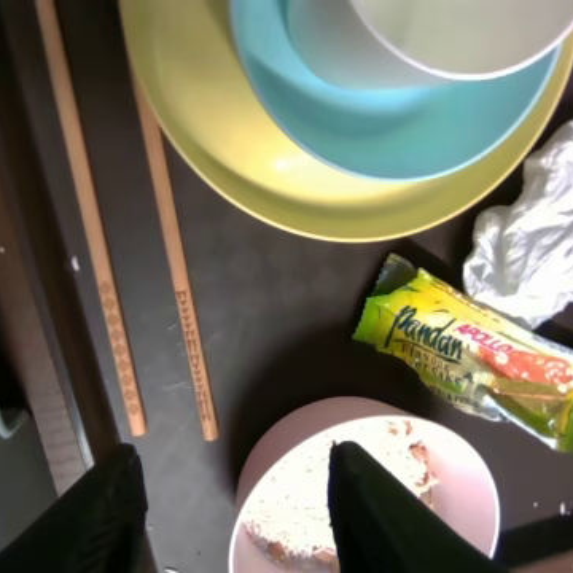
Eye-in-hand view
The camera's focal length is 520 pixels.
Q1. Tell me the sideways distance I'd have to cover to line up with the yellow plate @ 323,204. (in inches) Use a full sentence.
A1. The side-to-side move that centers the gripper on the yellow plate is 1.6 inches to the right.

Q2. how far do my fingers have to go to hit the cup @ 376,45, each way
(in inches) Use a full sentence.
A2. Seen from the gripper's frame, the fingertips reach the cup @ 376,45 by moving 1.5 inches to the right, 2.8 inches up and 3.1 inches forward.

Q3. Along the gripper's pointing direction, how far is the fingertip plane from the light blue bowl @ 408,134, in inches? Use a full sentence.
A3. The light blue bowl lies ahead of the gripper tips, along the gripper axis, by 5.7 inches.

Q4. What planar nudge makes the fingers point straight at the light blue bowl, in inches? Use a full sentence.
A4. The sideways and vertical offset from the gripper's axis to the light blue bowl is 2.9 inches to the right and 1.4 inches up.

Q5. The yellow plate — how far ahead of the fingertips along the approach axis, in inches? Use a full sentence.
A5. The along-axis distance from the fingertips to the yellow plate works out to 5.8 inches.

